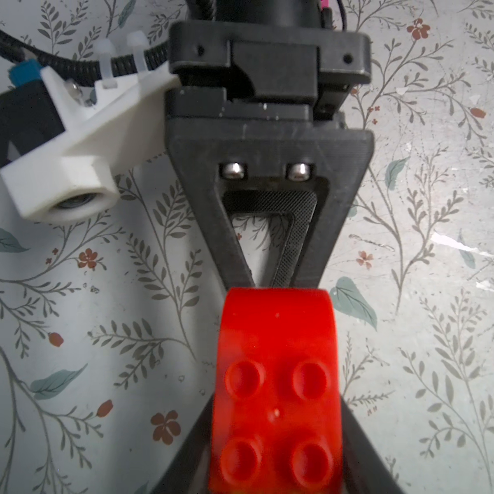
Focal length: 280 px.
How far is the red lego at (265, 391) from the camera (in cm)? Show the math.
Physical span: about 3.1 cm
Edges: (215, 391), (339, 391)
Span in the image = 339 - 215 = 124 px
Distance from the camera = focal length * physical span / span in the image = 280 * 3.1 / 124 = 7.0 cm
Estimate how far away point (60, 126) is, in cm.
10.7
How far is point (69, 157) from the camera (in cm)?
10.9
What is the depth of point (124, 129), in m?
0.11
